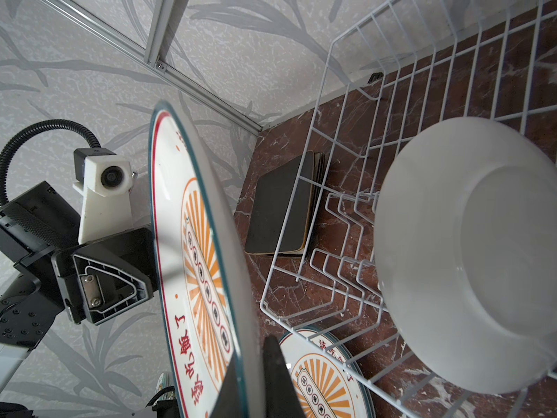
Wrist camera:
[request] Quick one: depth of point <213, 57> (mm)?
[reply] 610 mm
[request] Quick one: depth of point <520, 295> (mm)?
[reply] 179 mm
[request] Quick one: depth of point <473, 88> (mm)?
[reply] 346 mm
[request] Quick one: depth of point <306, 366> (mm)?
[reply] 387 mm
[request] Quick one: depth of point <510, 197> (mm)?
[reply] 187 mm
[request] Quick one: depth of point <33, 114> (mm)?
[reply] 523 mm
